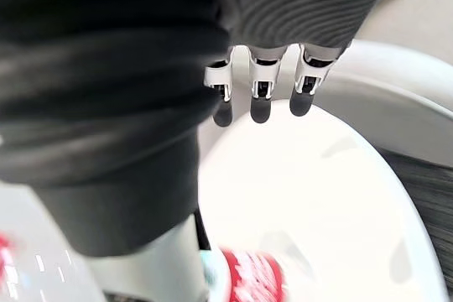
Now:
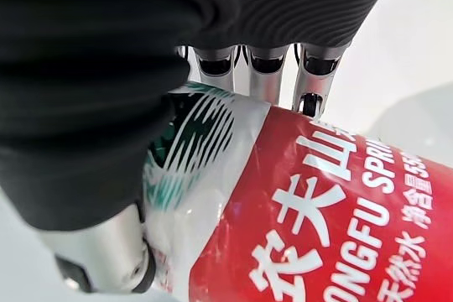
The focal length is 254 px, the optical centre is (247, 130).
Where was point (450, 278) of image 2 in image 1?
out of view
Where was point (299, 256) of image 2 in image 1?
out of view
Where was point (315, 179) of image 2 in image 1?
out of view
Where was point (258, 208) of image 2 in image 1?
out of view
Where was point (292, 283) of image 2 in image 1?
out of view
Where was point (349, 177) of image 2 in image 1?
out of view
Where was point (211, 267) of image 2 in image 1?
out of view
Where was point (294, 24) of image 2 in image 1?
on the gripper
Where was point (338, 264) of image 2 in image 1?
out of view
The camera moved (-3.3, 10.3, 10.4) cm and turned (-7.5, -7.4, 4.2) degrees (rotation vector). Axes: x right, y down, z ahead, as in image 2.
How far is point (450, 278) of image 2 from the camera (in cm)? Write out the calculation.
Match in image 1: out of view, so can't triangulate
Estimated depth ≈ 6.5 cm
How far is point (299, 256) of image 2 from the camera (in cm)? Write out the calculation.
Match in image 1: out of view, so can't triangulate
Estimated depth ≈ 7.0 cm
